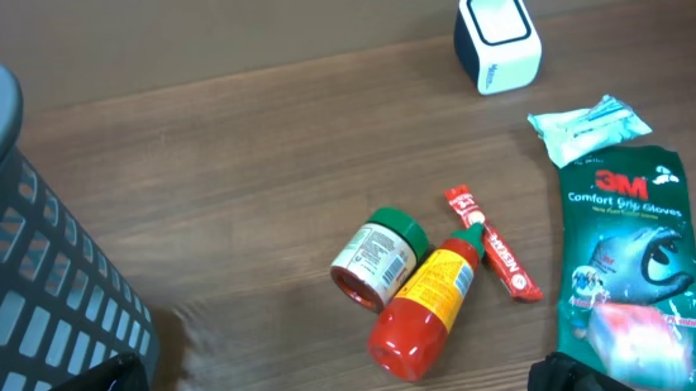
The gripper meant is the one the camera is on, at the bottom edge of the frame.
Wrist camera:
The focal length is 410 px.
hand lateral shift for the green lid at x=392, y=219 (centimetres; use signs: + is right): +4.6
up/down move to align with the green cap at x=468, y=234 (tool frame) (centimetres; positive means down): +11.9
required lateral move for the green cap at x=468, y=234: right
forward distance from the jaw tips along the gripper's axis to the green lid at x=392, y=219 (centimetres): 28.8
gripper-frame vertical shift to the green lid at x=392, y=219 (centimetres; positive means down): +9.4
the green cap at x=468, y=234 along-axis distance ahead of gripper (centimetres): 30.7
